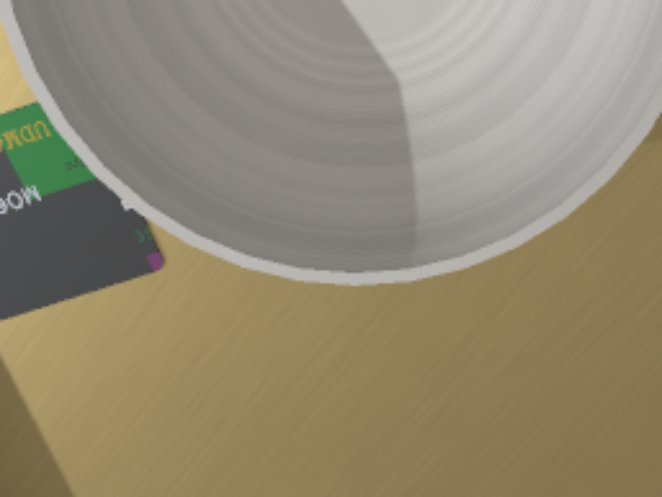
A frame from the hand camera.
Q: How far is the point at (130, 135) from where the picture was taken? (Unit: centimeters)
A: ~23.8 centimeters
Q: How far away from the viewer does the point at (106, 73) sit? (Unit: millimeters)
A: ~239 millimeters
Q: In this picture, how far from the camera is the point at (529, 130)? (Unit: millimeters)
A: ~244 millimeters
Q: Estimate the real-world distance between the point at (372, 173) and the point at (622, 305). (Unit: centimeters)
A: ~8.6 centimeters
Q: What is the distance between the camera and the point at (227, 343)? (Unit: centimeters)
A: ~30.3 centimeters
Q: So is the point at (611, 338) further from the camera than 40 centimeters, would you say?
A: no
